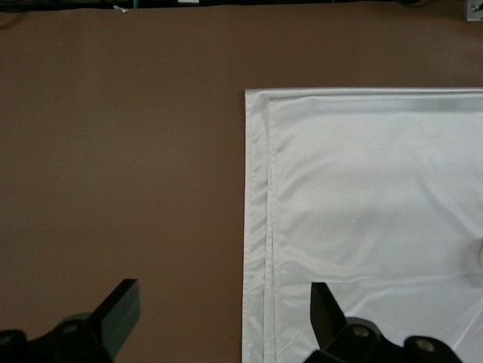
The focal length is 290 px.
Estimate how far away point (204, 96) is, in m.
0.543
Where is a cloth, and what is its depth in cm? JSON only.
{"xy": [364, 190], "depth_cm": 54.9}
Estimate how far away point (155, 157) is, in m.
0.551
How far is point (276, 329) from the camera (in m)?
0.567
